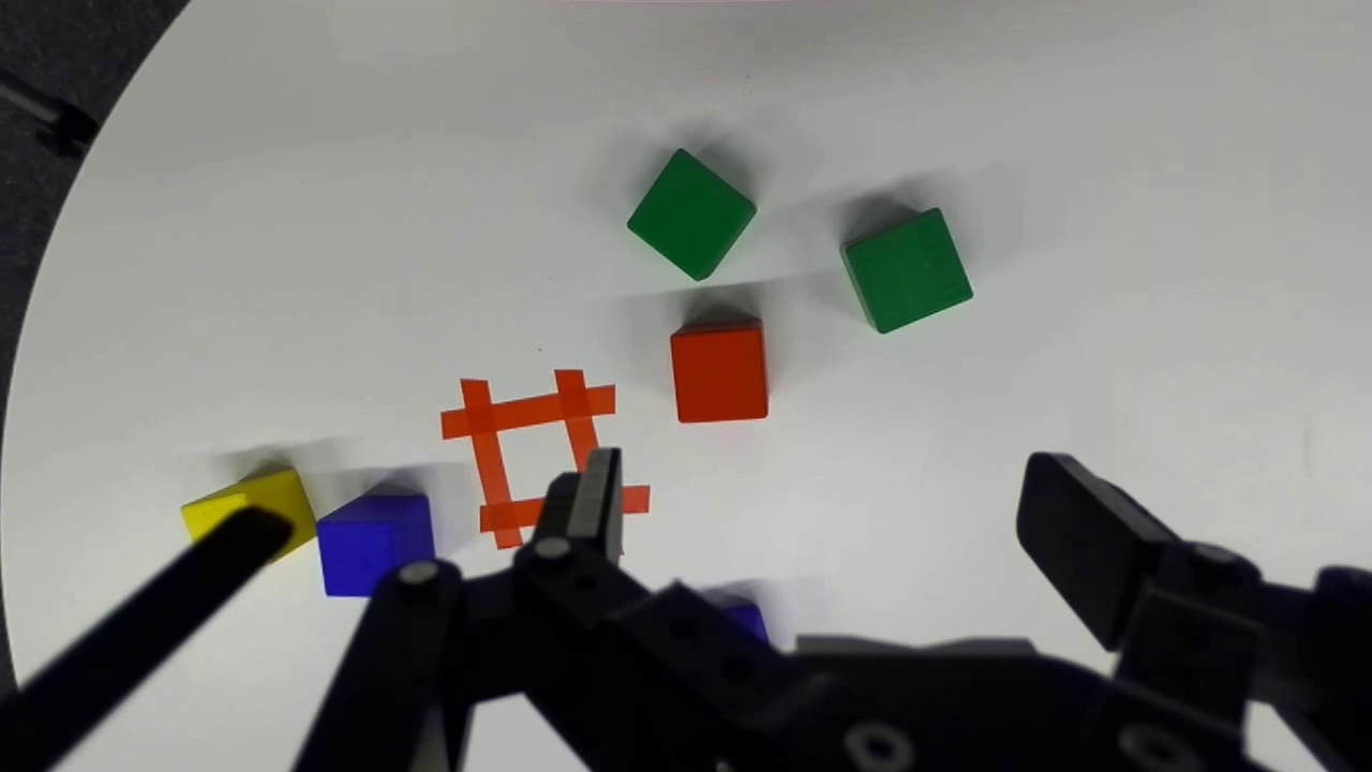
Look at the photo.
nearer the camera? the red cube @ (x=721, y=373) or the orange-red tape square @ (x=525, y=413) The red cube.
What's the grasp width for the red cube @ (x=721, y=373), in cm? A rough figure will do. 5 cm.
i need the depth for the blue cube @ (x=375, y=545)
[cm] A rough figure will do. 45 cm.
